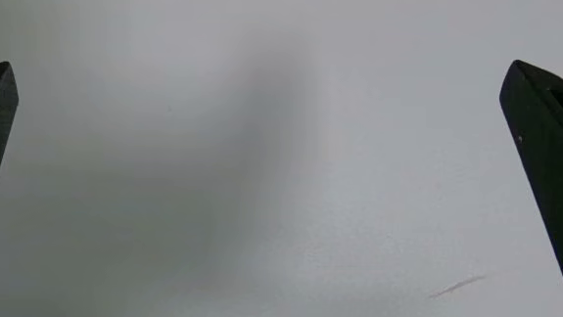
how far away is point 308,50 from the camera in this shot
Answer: The camera is 22.7 cm from point 308,50.
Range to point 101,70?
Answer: It's 20.6 cm away.
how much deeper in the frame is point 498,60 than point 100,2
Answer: Around 3.6 cm, I think.
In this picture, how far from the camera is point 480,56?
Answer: Maybe 24.4 cm.
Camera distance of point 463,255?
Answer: Maybe 22.8 cm.
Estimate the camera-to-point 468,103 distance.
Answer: I'd estimate 24.0 cm.
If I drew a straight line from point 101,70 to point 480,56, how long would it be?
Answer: Best guess: 13.9 cm.
